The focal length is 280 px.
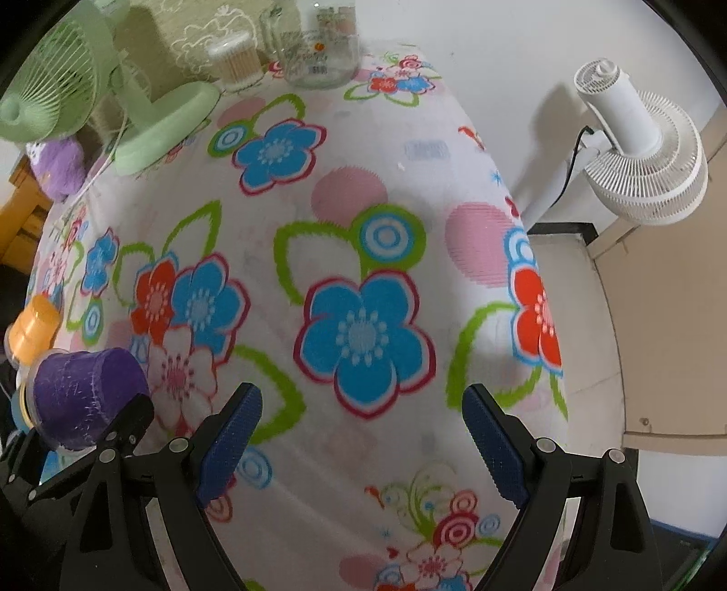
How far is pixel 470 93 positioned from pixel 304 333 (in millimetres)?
502

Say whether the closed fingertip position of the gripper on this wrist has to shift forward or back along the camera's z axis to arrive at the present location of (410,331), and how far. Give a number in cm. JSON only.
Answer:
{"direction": "forward", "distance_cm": 3.0}

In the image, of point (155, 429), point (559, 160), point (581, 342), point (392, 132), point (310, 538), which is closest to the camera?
point (310, 538)

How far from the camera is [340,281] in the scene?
0.170 metres

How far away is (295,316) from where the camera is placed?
0.544 ft

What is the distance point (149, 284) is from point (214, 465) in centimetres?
18.5

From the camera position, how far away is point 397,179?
0.188 m

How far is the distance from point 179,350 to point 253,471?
9.6 cm

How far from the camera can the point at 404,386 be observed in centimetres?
15.2

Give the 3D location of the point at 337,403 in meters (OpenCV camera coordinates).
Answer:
(-0.013, 0.052, 0.151)

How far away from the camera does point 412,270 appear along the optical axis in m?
0.169

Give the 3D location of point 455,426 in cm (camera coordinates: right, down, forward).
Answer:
(5.4, 6.5, 14.3)

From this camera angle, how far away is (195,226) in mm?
191

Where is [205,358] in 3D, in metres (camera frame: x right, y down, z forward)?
(-0.103, 0.032, 0.163)

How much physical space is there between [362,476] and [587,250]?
1322 millimetres

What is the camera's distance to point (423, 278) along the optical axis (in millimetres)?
167

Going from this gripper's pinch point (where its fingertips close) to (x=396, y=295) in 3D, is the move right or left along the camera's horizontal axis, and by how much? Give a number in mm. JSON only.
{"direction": "right", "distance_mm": 20}

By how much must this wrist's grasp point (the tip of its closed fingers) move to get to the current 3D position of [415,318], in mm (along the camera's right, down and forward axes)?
(30, -32, 32)

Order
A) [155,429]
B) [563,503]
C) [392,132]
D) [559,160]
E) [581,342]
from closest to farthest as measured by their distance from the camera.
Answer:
[563,503], [155,429], [392,132], [559,160], [581,342]

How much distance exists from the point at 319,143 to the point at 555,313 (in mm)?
1044

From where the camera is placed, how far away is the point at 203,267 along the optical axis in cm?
18.0

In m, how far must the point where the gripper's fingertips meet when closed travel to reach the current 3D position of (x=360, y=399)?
0.026

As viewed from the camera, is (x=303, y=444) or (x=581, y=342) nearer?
(x=303, y=444)

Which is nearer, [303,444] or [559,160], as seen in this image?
[303,444]

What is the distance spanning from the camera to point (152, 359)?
165mm

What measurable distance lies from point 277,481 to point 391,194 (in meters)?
0.202

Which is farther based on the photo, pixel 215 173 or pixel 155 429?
pixel 215 173
